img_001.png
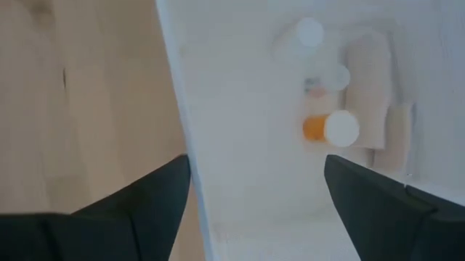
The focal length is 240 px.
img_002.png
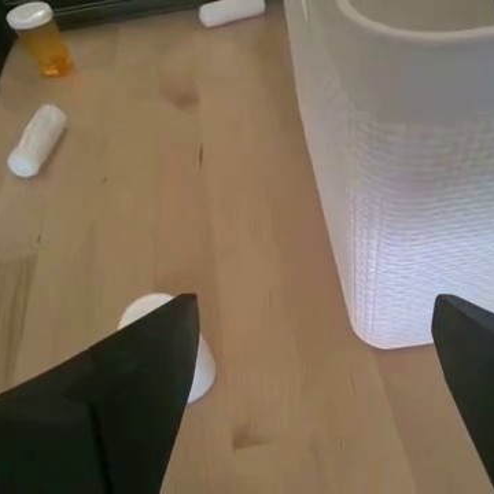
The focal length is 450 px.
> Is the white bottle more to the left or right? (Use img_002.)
left
